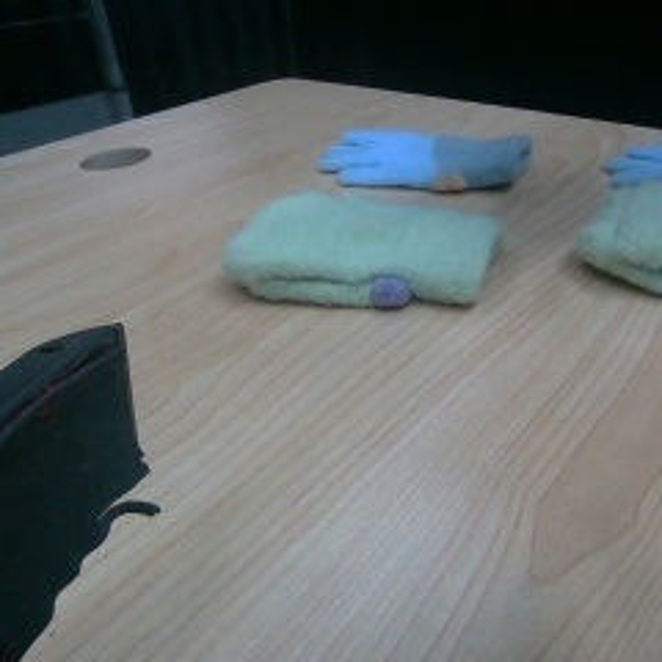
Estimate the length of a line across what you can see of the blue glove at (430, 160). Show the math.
True size ~ 12.9 cm
Opposite edges: (324, 156), (525, 164)
Apparent size = sqrt((525 - 324)**2 + (164 - 156)**2) = 201 px
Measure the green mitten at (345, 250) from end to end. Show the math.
True size ~ 10.7 cm
Opposite edges: (231, 242), (490, 261)
Apparent size = sqrt((490 - 231)**2 + (261 - 242)**2) = 260 px
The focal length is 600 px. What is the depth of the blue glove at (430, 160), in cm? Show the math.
Distance from the camera = focal length * true size / apparent size = 600 * 12.9 / 201 = 38.5 cm
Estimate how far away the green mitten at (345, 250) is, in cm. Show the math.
Distance from the camera = focal length * true size / apparent size = 600 * 10.7 / 260 = 24.7 cm
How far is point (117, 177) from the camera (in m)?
0.399
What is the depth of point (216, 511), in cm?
16.4
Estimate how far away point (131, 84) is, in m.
1.696
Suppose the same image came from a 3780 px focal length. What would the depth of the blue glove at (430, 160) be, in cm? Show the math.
Distance from the camera = focal length * true size / apparent size = 3780 * 12.9 / 201 = 242.6 cm
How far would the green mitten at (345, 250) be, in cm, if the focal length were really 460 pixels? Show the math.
Distance from the camera = focal length * true size / apparent size = 460 * 10.7 / 260 = 18.9 cm
